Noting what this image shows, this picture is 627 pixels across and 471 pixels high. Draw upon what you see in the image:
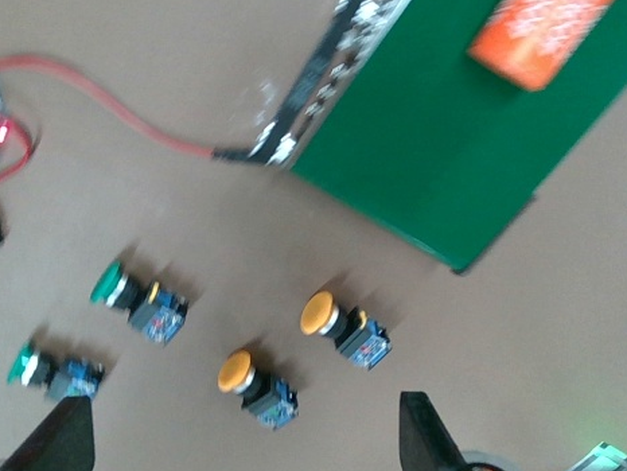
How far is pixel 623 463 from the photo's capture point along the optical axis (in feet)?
1.923

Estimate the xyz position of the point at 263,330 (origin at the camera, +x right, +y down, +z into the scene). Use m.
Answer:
(-0.047, 0.088, 0.488)

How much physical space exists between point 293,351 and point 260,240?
0.406 ft

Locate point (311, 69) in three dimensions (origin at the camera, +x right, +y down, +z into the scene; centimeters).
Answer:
(-0.1, -10.8, 33.4)

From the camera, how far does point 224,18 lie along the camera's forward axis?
36.0 cm

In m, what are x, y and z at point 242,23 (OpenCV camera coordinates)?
(-0.051, -0.152, 0.363)

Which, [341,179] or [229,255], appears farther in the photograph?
[229,255]

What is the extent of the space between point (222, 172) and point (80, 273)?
0.529ft

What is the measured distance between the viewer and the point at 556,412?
55.3cm

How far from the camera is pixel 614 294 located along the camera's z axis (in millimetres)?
488

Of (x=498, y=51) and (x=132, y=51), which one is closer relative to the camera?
(x=498, y=51)

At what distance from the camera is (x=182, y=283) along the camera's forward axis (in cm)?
46.0

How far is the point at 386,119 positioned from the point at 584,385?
0.375 m

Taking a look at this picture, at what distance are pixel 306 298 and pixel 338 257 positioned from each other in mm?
50

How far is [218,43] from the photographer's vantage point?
1.208 ft

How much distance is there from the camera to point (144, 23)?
35.8 cm

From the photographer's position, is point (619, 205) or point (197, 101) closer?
point (197, 101)

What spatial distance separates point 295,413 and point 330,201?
8.31 inches

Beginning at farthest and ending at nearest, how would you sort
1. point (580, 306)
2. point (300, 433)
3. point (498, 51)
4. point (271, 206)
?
point (300, 433)
point (580, 306)
point (271, 206)
point (498, 51)

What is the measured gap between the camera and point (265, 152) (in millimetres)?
341

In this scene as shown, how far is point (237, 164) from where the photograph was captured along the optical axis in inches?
16.19

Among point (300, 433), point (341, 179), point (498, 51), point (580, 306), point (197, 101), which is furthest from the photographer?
point (300, 433)

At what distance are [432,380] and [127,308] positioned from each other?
29.9 cm
